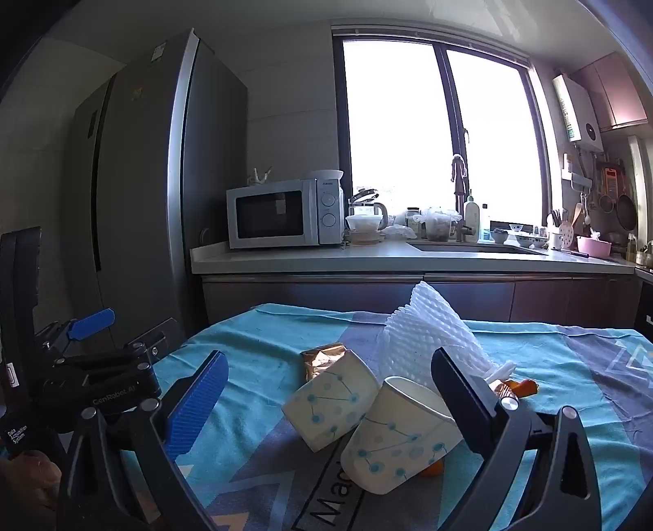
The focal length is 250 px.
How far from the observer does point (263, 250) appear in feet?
3.065

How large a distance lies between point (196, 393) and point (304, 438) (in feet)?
0.437

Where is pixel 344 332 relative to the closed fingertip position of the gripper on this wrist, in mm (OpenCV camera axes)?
(26, 50, 306)

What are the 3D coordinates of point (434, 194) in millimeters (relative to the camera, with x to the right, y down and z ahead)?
(593, -500, 1260)

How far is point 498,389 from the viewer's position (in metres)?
0.179

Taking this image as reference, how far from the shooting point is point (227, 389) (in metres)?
0.278

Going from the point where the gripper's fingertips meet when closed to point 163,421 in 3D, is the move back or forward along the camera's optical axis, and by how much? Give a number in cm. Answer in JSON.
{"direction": "back", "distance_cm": 7.4}

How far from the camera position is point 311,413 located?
7.06 inches

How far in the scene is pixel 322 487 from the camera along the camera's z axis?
15.2 centimetres

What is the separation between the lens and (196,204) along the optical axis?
31.42 inches

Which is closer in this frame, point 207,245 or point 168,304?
point 168,304

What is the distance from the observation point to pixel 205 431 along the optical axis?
205 millimetres

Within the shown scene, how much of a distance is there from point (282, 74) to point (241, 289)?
4.109ft

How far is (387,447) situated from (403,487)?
0.202 ft

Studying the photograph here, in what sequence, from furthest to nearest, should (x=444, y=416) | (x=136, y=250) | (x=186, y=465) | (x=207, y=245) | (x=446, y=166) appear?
(x=446, y=166), (x=207, y=245), (x=136, y=250), (x=186, y=465), (x=444, y=416)

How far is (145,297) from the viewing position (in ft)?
2.383

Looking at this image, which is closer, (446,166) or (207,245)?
(207,245)

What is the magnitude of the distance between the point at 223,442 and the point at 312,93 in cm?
148.8

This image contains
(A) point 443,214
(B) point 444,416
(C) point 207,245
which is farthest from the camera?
(A) point 443,214

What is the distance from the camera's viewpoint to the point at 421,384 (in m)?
0.201

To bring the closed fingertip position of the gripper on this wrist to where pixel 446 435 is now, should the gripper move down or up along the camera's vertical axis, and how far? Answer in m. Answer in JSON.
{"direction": "down", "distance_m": 0.070}

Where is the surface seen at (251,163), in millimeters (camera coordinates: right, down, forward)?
(-423, -653, 1208)

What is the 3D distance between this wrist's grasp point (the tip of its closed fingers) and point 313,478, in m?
0.130

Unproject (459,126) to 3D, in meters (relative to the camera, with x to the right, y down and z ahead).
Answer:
(0.776, -0.930, 1.130)

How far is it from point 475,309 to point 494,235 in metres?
0.687

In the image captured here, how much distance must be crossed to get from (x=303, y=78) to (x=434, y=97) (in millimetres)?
780

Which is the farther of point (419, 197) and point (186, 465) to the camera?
point (419, 197)
